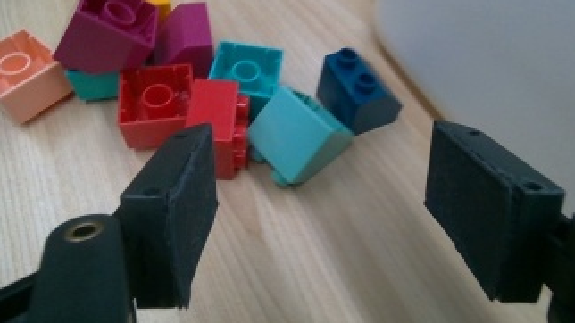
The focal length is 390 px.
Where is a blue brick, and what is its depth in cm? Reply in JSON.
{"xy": [356, 97], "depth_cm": 17.1}
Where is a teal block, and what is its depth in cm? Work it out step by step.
Pixel: (300, 136)
Opposite edges: (263, 111), (324, 166)
Apparent span = sqrt((324 - 263)**2 + (166 - 111)**2) = 82 px
Real span ~ 3.6 cm
Distance = focal length * real span / apparent span = 390 * 3.6 / 82 = 17.1 cm
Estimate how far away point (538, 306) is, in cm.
15.4
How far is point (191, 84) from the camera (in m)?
0.17
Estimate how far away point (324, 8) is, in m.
0.25
